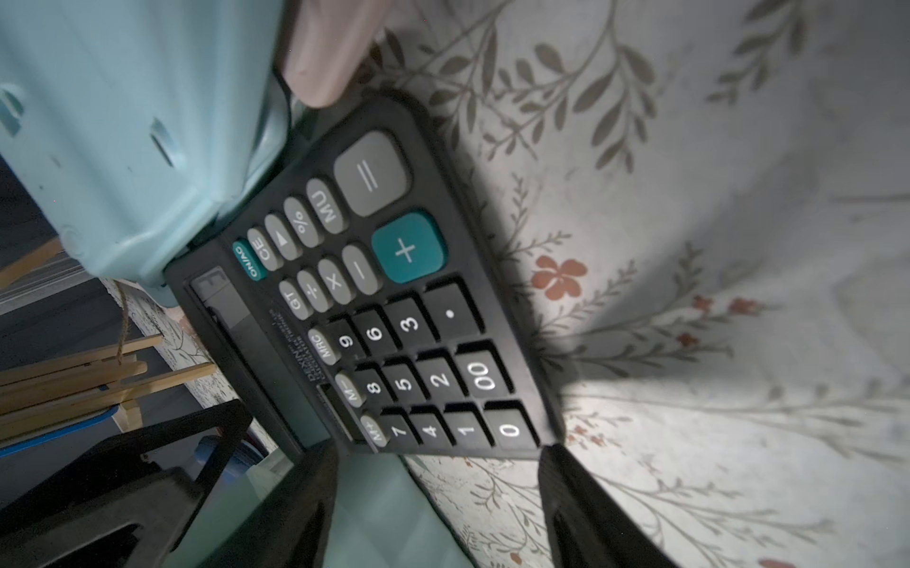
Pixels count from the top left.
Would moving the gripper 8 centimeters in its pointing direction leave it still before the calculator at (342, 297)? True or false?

False.

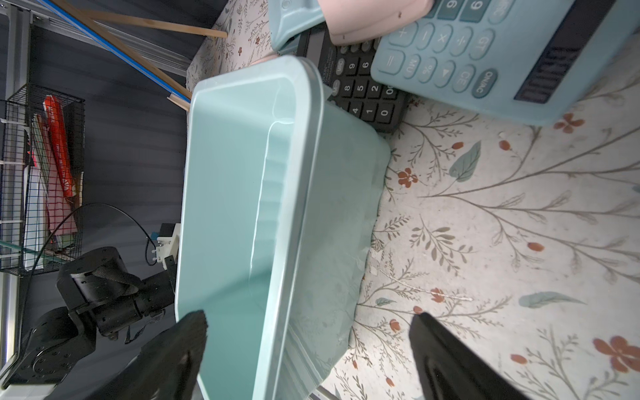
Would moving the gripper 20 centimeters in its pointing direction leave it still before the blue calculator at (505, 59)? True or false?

False.

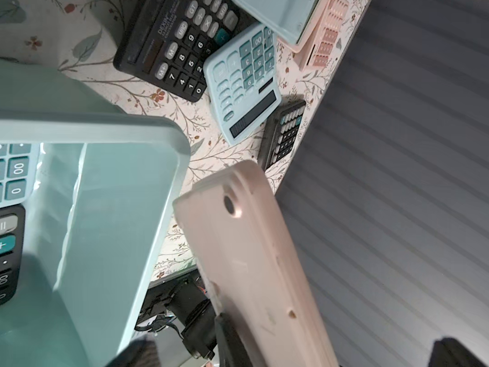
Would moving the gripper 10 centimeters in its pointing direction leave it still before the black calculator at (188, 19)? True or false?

True.

